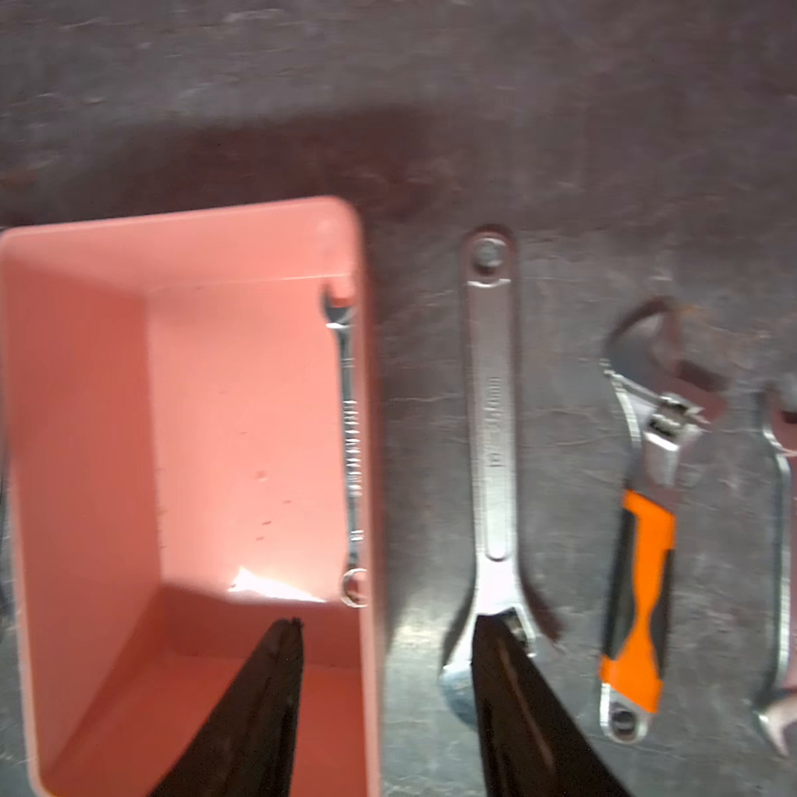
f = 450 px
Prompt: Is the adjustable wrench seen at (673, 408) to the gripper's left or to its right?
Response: right

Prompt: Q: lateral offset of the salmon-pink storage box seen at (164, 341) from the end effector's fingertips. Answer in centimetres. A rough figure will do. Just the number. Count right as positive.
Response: -13

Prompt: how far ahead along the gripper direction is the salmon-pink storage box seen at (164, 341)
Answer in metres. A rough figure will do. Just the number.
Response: 0.19

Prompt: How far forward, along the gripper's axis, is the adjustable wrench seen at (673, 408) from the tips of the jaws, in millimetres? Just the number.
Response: 132

